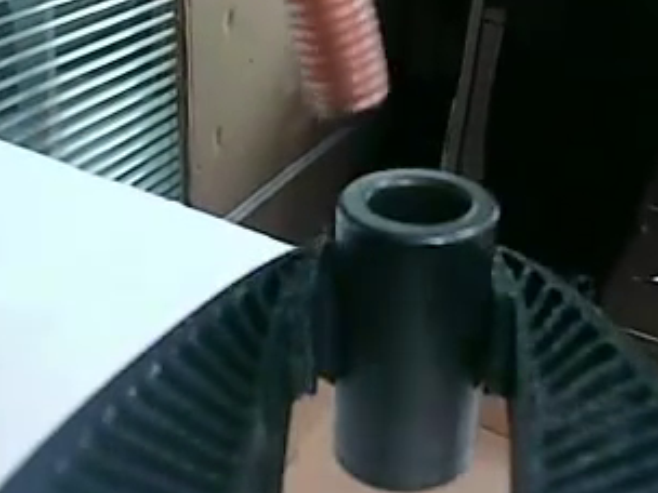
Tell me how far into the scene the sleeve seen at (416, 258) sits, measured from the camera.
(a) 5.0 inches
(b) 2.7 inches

(a)

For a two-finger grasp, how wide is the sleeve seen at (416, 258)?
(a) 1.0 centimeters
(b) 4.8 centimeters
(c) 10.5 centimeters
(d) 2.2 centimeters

(d)

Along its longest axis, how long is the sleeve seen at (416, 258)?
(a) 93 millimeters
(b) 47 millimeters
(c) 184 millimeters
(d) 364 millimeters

(b)

